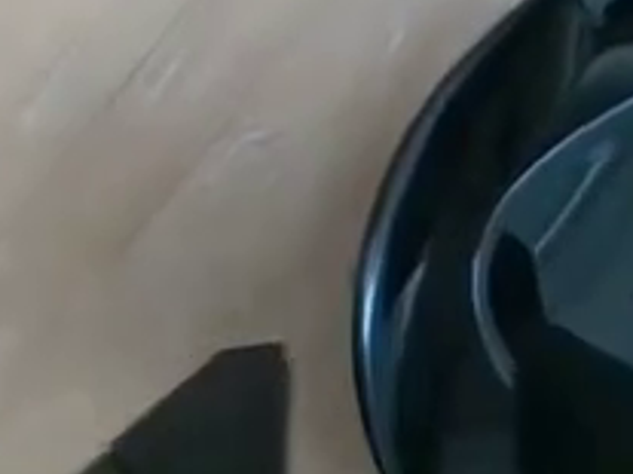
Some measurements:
Operator: For this image, determine the depth of the spot at (334, 38).
Robot: 11.6 centimetres.
Operator: Estimate the camera's range to the spot at (344, 105).
Robot: 11.7 centimetres.
Operator: Identify the one closer to the camera: the spot at (432, 32) or the spot at (249, 402).
Robot: The spot at (249, 402).
Operator: So how far away from us is the spot at (304, 469) in this picture?
Robot: 11.9 centimetres.
Operator: Camera-to-spot at (319, 62) range?
Robot: 11.6 centimetres.
Operator: At what distance from the camera does the spot at (307, 25) appear?
Robot: 11.5 centimetres.
